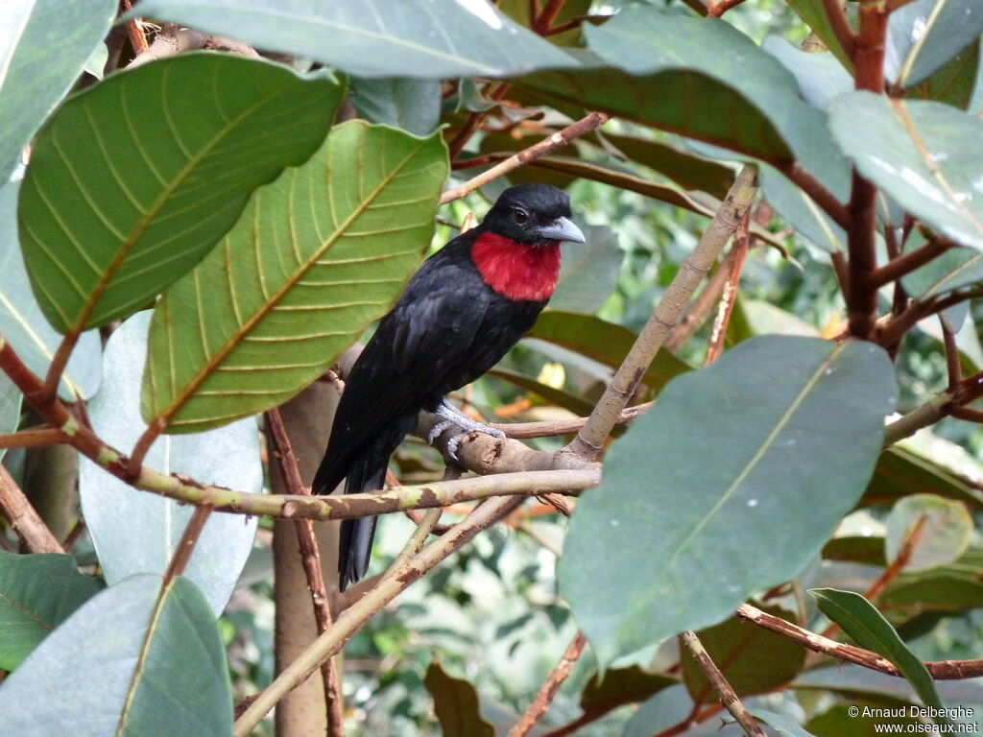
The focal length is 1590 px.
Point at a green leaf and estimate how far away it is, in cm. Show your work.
Location: (724, 487)
Edge pixels: (579, 622), (876, 348)
Size in the image = sqrt((876 - 579)^2 + (622 - 348)^2) = 404 px
Real size: about 19.4 cm
Depth = focal length * real size / size in the image = 1590 * 19.4 / 404 = 76.4 cm
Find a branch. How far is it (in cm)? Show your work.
Location: (664, 318)
Edge pixels: (578, 457), (753, 170)
Size in the image = sqrt((753 - 578)^2 + (457 - 170)^2) = 336 px
Real size: about 21.1 cm
Depth = focal length * real size / size in the image = 1590 * 21.1 / 336 = 99.8 cm
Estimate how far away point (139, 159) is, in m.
0.74
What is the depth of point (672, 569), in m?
0.74
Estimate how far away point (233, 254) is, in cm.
79.6
